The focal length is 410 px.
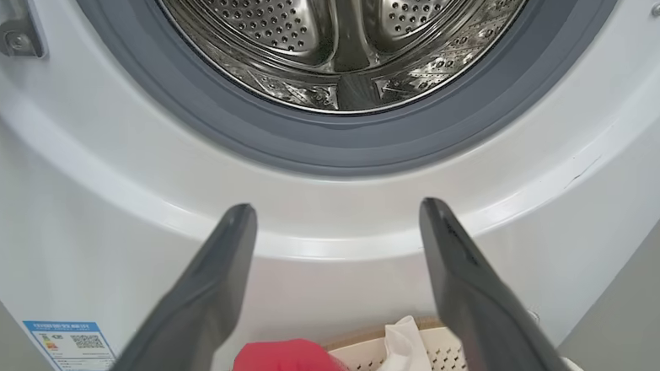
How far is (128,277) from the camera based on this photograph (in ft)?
1.121

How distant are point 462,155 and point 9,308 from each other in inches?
15.43

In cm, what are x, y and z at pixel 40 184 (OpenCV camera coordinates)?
(-18.4, -0.1, 26.9)

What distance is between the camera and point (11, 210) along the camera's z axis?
282 millimetres

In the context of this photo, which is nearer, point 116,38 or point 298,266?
point 116,38

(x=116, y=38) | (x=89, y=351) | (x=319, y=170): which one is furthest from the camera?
(x=89, y=351)

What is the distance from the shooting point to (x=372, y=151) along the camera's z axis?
0.298 meters

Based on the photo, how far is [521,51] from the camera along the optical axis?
0.884 ft

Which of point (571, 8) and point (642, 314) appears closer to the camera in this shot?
point (571, 8)

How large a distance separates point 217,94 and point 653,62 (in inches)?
11.64

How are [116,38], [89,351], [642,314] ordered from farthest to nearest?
[642,314], [89,351], [116,38]

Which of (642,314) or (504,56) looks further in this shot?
(642,314)

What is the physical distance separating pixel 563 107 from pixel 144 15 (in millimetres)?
280

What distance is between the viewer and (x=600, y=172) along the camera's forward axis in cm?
30.8

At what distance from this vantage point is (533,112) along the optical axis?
285mm

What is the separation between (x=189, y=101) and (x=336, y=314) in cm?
24.7

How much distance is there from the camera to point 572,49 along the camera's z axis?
0.251m

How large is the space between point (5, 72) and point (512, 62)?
12.36 inches

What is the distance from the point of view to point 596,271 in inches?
15.79

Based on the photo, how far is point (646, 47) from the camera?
252 mm

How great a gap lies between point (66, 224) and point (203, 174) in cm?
9.9

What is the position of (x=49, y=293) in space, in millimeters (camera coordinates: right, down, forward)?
(-226, 86, 349)

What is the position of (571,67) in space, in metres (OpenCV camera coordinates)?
(0.164, -0.079, 0.264)
